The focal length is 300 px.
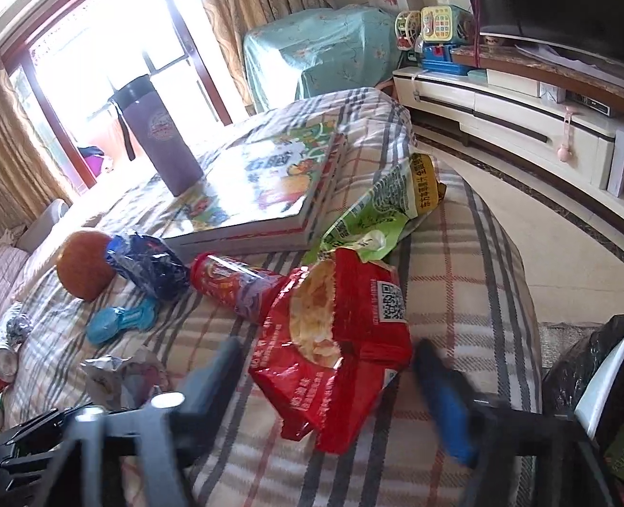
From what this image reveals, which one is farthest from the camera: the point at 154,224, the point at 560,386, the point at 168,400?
the point at 154,224

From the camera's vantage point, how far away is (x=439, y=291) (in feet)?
0.482

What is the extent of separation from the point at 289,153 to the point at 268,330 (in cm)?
21.5

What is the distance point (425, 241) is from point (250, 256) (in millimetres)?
134

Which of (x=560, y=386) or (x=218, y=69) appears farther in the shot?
(x=218, y=69)

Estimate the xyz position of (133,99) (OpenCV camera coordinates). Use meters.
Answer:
(-0.254, -0.219, 0.318)

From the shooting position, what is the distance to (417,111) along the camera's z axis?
4.501 feet

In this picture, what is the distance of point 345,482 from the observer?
9.7 cm

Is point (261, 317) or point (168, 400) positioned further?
point (261, 317)

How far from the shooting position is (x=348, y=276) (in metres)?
0.109

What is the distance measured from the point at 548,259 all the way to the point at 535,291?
12.8cm

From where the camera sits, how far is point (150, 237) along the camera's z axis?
245 millimetres

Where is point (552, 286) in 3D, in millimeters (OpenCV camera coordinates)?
(630, 80, 579)

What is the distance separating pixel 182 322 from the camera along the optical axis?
20.7 centimetres

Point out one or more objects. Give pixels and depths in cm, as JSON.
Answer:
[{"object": "red chip bag", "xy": [339, 343], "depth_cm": 10.0}, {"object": "green bag", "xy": [383, 214], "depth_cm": 18.6}]

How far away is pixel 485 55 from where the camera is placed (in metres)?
0.780

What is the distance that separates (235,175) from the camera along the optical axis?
12.05 inches

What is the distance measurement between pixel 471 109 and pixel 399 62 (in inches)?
23.72
